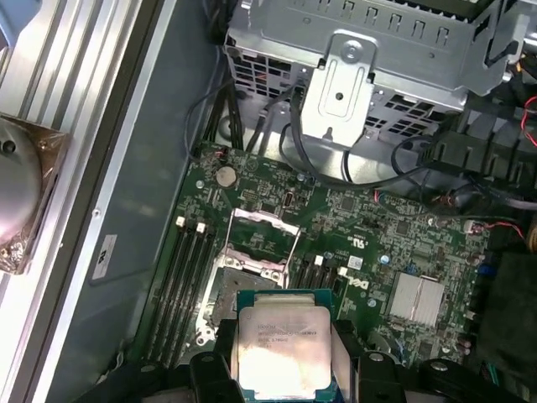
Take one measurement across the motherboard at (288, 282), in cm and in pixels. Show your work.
Real span: about 30.4 cm
Edges: (162, 247), (464, 331)
Span in pixels = sqrt((464 - 162)^2 + (331 - 247)^2) = 313 px
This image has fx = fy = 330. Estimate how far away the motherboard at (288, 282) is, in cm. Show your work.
Distance = focal length * real span / span in pixels = 330 * 30.4 / 313 = 32.1 cm
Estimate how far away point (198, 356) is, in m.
0.11
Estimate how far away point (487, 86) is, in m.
0.21
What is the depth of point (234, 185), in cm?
33.2
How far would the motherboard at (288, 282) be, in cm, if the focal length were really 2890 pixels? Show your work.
Distance = focal length * real span / span in pixels = 2890 * 30.4 / 313 = 280.7 cm
